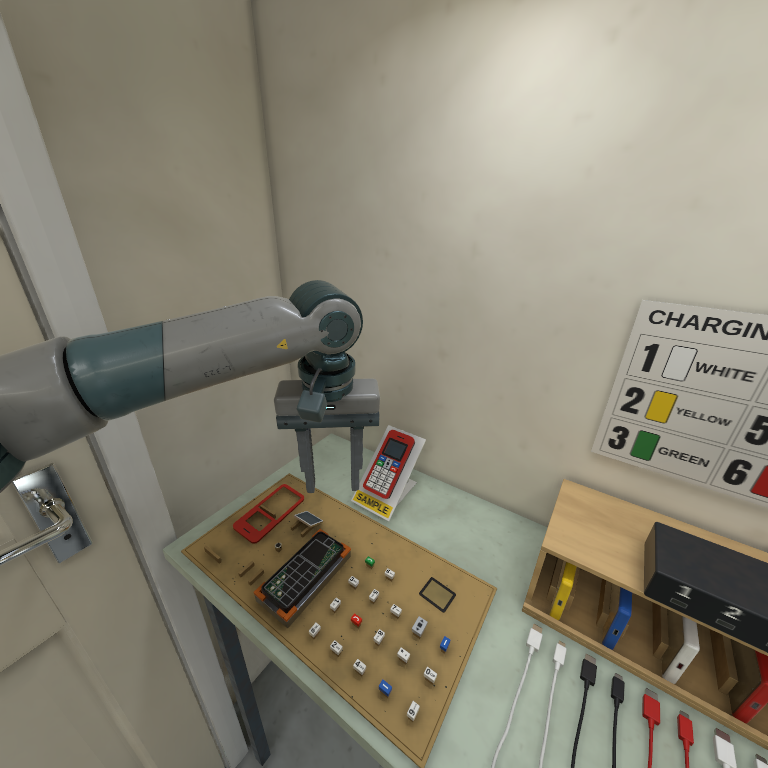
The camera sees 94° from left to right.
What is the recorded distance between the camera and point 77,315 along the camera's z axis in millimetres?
434

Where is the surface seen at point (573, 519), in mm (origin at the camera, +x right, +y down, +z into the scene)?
(278, 199, 524)

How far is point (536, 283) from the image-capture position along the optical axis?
0.525 meters

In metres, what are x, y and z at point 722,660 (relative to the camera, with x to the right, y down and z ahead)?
(0.420, 0.343, 0.442)

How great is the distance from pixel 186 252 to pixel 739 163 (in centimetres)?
77.5

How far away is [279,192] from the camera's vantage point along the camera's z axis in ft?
2.416

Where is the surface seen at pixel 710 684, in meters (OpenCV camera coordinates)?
(0.401, 0.369, 0.438)

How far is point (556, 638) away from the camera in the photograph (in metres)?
0.489

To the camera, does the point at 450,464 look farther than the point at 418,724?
Yes

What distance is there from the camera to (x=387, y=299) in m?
0.682

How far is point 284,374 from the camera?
0.916 metres

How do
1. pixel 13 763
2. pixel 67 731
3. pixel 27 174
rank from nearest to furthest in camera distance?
pixel 27 174
pixel 13 763
pixel 67 731

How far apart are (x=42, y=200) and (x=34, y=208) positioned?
0.039 ft

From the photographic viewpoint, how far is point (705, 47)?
0.360 metres

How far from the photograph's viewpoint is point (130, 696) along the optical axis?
65.7 centimetres

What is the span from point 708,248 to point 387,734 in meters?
0.657

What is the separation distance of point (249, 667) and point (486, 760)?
1.035 m

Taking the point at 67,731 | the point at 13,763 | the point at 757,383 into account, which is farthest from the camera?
the point at 67,731

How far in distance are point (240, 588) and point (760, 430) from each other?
0.734 meters

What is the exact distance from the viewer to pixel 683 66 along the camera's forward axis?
0.372 meters

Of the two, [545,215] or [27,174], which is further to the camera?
[545,215]

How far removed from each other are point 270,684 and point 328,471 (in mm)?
890
